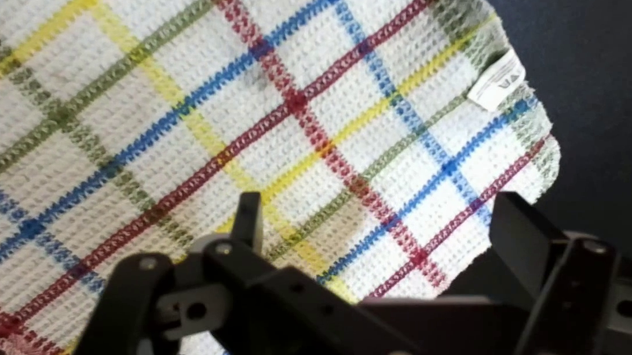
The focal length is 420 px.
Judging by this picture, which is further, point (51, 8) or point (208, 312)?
point (51, 8)

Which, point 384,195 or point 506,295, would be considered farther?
point 506,295

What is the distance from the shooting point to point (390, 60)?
204mm

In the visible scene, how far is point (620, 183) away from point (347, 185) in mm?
176

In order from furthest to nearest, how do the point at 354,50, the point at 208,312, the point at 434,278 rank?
the point at 434,278
the point at 354,50
the point at 208,312

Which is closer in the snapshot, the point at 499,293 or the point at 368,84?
the point at 368,84

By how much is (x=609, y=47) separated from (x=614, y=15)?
17 mm

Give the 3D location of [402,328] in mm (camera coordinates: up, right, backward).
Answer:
(-31, 18, -89)

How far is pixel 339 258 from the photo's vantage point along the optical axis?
219mm

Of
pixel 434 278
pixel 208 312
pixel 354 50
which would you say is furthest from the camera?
pixel 434 278

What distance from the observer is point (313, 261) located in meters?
0.216

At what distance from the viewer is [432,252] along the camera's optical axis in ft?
0.764

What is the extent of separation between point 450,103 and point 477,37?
0.035 metres

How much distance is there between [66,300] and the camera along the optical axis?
18.5cm

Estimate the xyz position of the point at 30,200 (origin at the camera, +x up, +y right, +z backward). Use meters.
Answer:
(-0.010, -0.120, -0.174)

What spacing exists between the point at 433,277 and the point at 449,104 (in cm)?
9.4

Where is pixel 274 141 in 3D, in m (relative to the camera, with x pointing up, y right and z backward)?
(0.017, -0.019, -0.198)

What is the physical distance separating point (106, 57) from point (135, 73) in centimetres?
1.2

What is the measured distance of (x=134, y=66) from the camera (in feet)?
0.572

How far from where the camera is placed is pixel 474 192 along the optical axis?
0.760 feet

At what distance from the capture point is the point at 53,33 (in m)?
0.165

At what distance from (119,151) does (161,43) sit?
4.9 cm

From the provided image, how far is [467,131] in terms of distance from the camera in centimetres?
22.3
